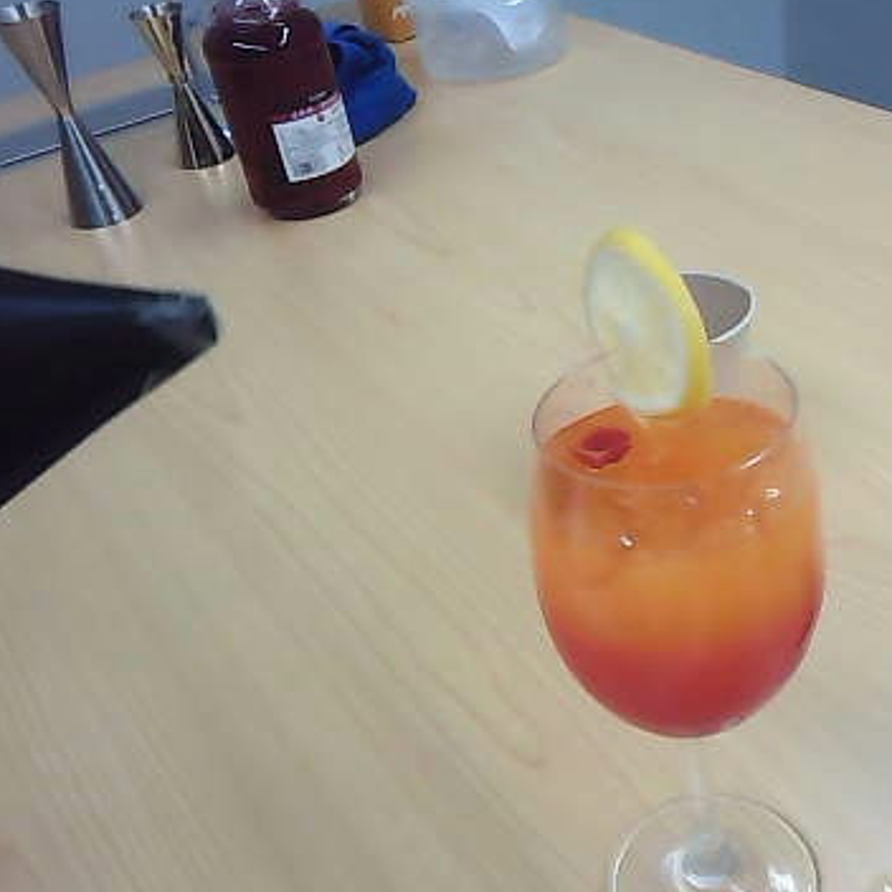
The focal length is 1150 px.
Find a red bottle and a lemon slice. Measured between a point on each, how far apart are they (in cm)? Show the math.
Red bottle: pixel (262, 41), depth ~ 81.0 cm
Lemon slice: pixel (644, 323), depth ~ 29.1 cm
Gap across the image ~ 39.0 cm
Depth gap = 81.0 - 29.1 = 51.9 cm
Distance = sqrt(gap across the image**2 + depth gap**2) = sqrt(39.0**2 + 51.9**2) = 64.9 cm
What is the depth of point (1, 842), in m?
0.458
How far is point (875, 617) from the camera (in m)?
0.495
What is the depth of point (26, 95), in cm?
125.3
